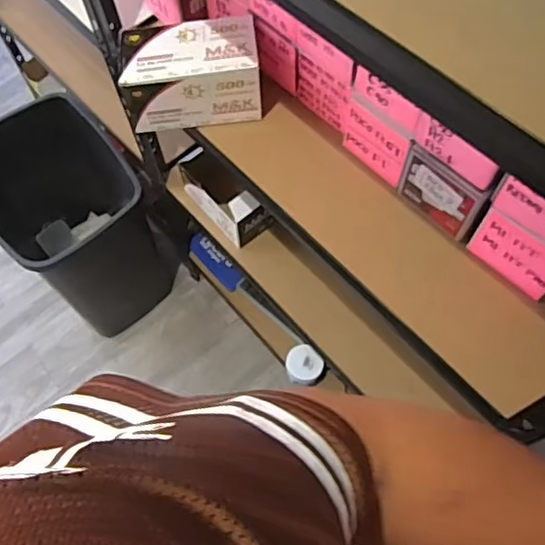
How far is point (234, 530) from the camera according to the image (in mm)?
191

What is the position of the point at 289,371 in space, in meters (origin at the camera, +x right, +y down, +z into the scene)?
(0.030, 0.207, 1.270)

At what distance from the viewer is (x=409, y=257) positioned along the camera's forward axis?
2.449ft

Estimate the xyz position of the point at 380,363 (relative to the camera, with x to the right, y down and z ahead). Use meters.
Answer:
(0.182, 0.156, 1.055)

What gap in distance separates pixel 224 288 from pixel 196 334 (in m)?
0.210

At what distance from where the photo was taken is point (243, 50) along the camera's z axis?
2.347ft

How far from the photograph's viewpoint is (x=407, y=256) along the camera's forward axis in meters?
0.748

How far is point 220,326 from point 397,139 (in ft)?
3.255

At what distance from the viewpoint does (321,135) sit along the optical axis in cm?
79.0

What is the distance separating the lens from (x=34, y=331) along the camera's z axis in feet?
5.042

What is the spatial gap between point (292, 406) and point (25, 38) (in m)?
1.469

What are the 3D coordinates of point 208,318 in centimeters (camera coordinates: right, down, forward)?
(-18.1, 11.9, 157.1)

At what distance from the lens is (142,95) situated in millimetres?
718

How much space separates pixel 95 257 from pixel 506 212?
3.297ft

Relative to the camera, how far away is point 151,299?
5.048 ft

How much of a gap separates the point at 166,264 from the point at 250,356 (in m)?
0.324

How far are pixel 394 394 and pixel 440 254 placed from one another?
38.9 centimetres

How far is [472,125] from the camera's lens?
1.285ft
